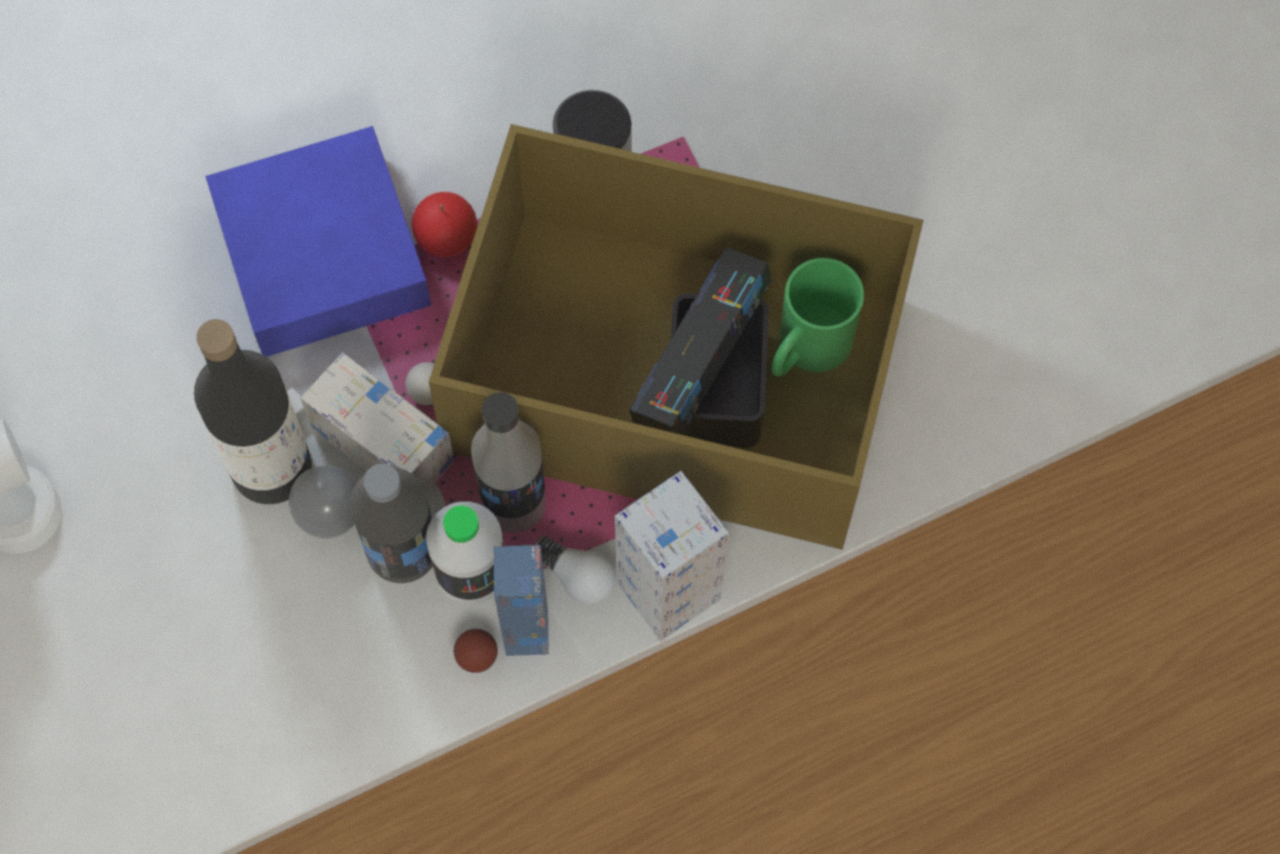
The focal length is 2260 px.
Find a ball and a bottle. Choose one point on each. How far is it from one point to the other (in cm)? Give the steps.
Ball: pixel (322, 501), depth ≈ 201.4 cm
Bottle: pixel (249, 416), depth ≈ 189.9 cm
Offset in the image plane ≈ 8.8 cm
Depth offset = 201.4 − 189.9 = 11.5 cm
Distance = √(offset in the image plane² + depth offset²) = √(8.8² + 11.5²) = 14.5 cm
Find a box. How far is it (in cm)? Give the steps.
Position in the image: (701, 343)
Edges: (677, 329), (726, 358)
Apparent span = √((726 − 677)² + (358 − 329)²) = 57 px
Physical span ≈ 5.2 cm
Distance from the camera = focal length × physical span / apparent span = 2260 × 5.2 / 57 = 206.2 cm
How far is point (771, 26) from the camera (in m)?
2.267
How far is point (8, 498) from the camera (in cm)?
198.4
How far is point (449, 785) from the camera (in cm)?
276.0
